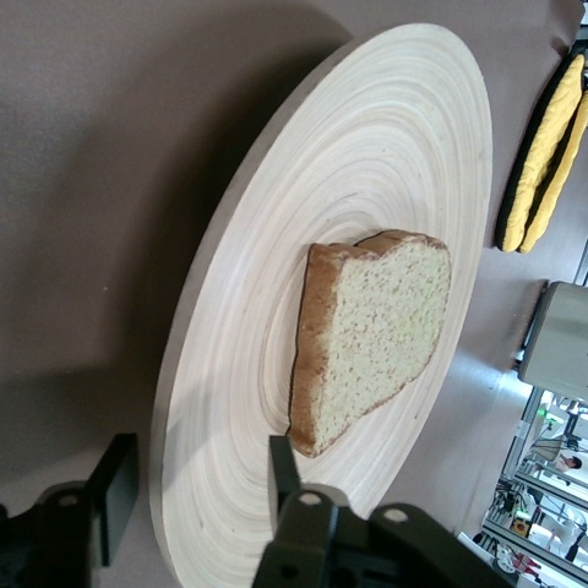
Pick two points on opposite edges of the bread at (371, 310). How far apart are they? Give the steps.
Actual span ≈ 11.5 cm
Endpoints: (355, 421), (384, 231)
Apparent span = √((384 − 355)² + (421 − 231)²) = 192 px
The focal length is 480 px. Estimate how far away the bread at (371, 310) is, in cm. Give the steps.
Distance = focal length × actual span ÷ apparent span = 480 × 11.5 ÷ 192 = 28.8 cm
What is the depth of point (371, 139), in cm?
22.4
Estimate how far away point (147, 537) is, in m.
0.226
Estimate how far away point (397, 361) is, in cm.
30.8
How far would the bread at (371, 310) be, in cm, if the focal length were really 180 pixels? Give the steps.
Distance = focal length × actual span ÷ apparent span = 180 × 11.5 ÷ 192 = 10.8 cm
